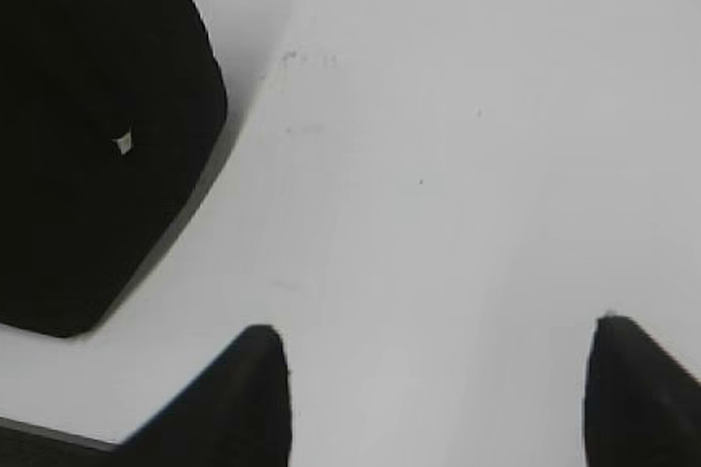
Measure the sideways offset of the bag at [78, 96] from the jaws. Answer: 14.4 centimetres left
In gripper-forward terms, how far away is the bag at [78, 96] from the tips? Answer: 22.2 centimetres
